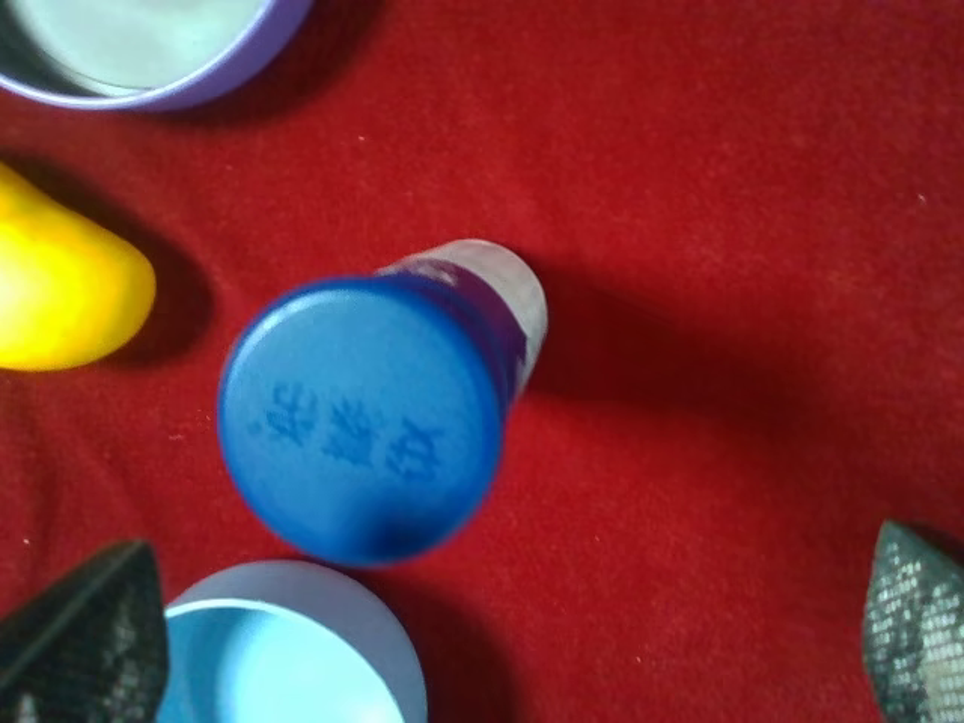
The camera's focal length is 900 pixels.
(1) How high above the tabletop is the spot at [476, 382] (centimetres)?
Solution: 17.3 centimetres
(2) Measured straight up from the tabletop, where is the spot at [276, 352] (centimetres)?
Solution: 17.4 centimetres
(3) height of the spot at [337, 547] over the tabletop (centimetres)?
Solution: 17.4 centimetres
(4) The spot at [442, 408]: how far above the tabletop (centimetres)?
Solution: 17.4 centimetres
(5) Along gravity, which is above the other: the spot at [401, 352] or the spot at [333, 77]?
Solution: the spot at [401, 352]
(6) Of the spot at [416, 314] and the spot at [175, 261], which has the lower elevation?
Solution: the spot at [175, 261]
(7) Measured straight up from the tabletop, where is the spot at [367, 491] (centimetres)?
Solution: 17.4 centimetres
